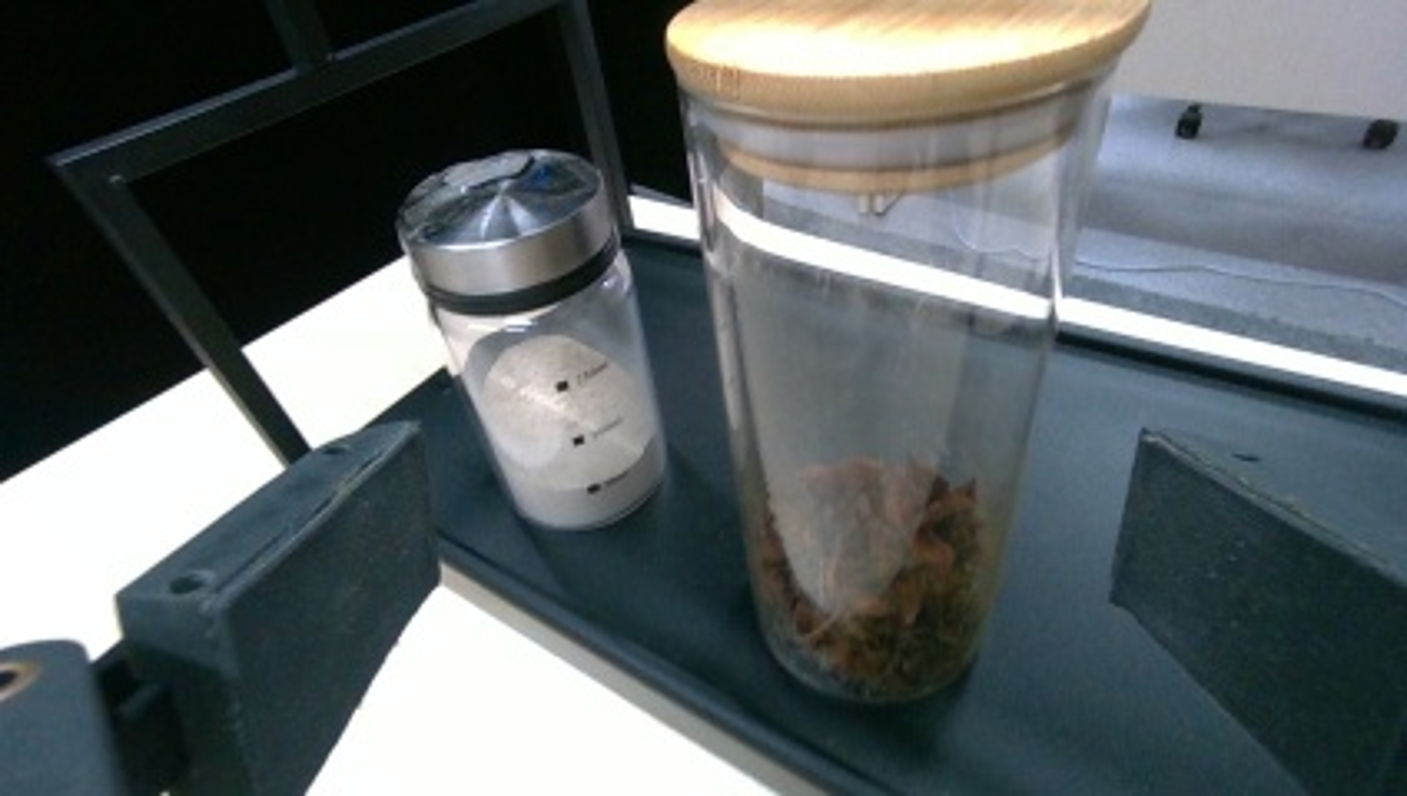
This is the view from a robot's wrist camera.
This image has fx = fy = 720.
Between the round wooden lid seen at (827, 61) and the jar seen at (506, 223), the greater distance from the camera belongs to the jar.
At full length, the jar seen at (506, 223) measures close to 116 millimetres.
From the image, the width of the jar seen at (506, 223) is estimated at 54 millimetres.
